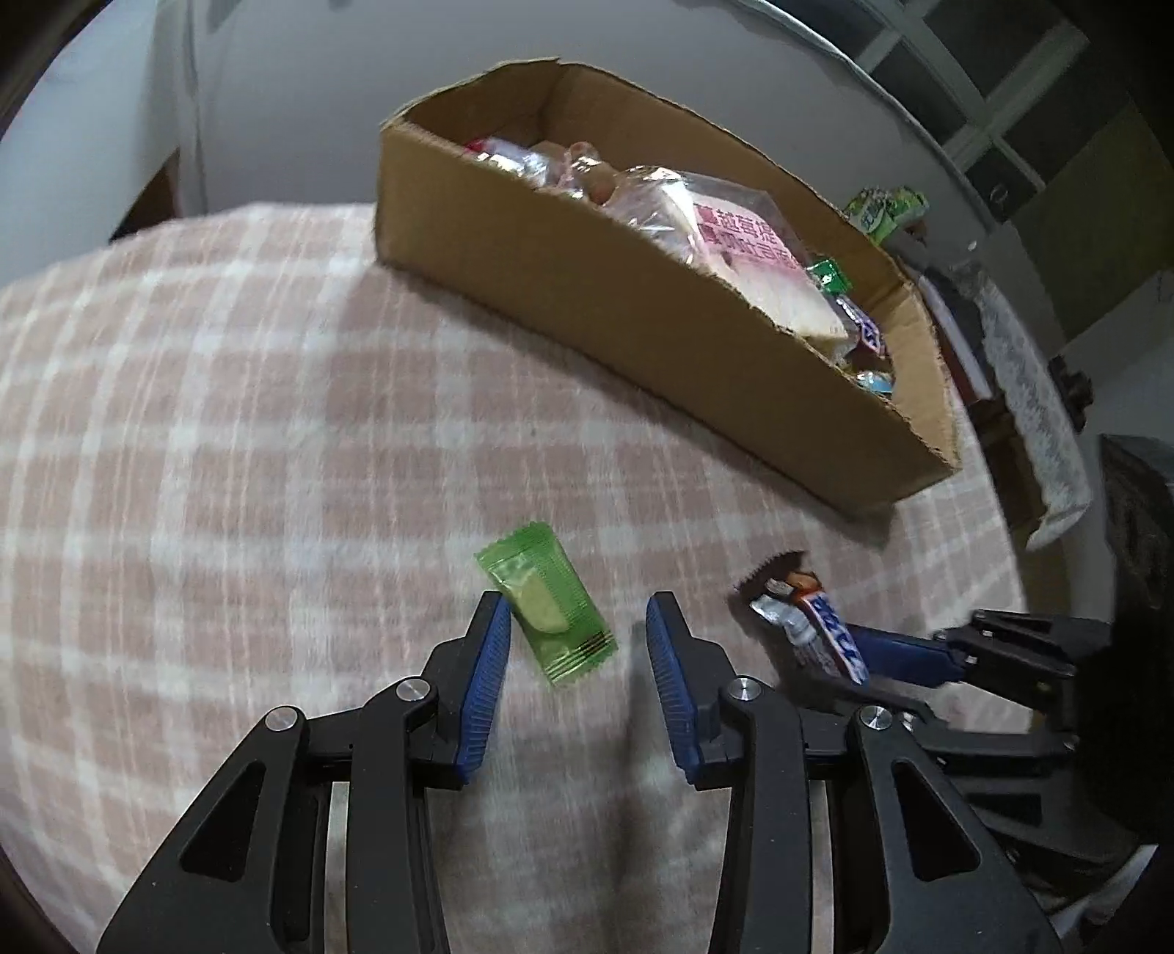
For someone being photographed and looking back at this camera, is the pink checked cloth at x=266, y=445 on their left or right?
right
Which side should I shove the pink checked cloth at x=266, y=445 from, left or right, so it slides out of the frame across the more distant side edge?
left
